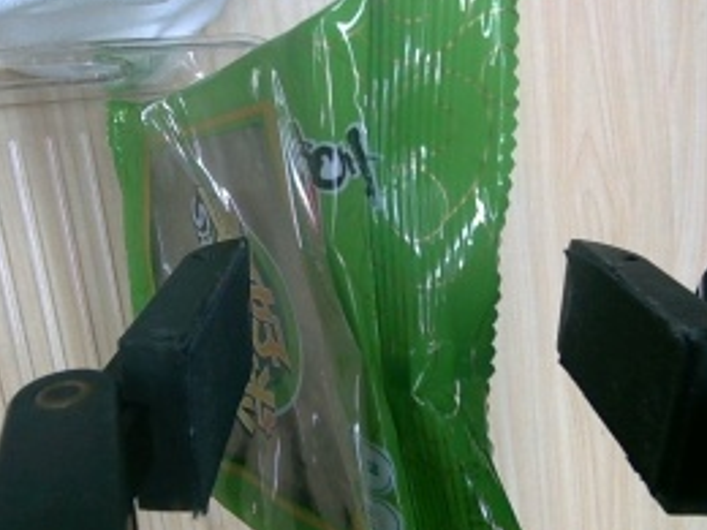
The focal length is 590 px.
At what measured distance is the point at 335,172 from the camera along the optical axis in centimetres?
8.4

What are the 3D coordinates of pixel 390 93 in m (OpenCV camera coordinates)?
(0.005, -0.024, 0.082)

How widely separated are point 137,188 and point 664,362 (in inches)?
5.85

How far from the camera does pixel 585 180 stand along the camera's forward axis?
0.26m

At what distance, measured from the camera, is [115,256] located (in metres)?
0.20

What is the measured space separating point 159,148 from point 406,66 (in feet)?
0.27

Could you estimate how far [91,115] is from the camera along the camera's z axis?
192 millimetres

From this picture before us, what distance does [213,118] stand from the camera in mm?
95

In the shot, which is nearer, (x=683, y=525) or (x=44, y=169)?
(x=44, y=169)

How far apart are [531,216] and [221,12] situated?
0.492 ft

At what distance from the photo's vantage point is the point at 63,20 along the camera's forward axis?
0.405 ft

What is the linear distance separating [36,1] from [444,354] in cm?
10.3

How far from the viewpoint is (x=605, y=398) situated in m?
0.09

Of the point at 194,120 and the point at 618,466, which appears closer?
the point at 194,120

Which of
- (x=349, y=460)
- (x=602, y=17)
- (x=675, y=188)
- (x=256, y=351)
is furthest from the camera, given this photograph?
(x=675, y=188)

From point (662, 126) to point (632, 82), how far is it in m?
0.03

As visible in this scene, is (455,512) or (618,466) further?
(618,466)

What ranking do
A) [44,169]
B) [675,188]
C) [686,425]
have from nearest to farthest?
[686,425], [44,169], [675,188]

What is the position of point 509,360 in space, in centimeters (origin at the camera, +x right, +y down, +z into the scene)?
(6.9, 4.2, 26.3)

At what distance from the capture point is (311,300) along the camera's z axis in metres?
0.08

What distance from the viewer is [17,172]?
0.19 metres

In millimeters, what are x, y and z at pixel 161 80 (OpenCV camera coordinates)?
(-64, -62, 196)

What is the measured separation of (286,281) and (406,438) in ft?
0.10
